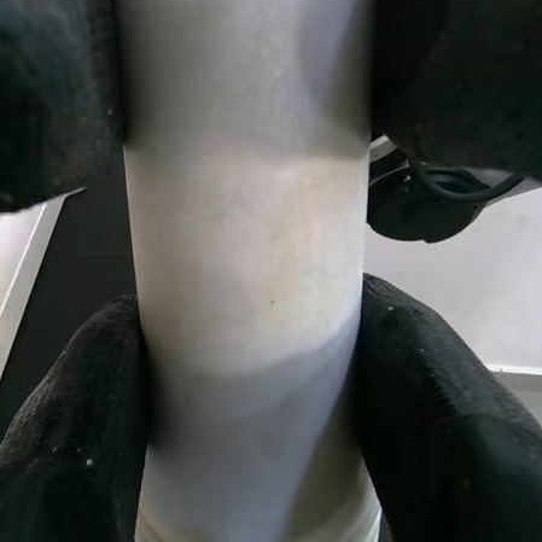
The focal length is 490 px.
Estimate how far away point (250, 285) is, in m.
0.07
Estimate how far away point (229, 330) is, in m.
0.07
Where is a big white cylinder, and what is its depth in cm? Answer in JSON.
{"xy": [244, 53], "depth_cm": 5.6}
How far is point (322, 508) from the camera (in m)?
0.08
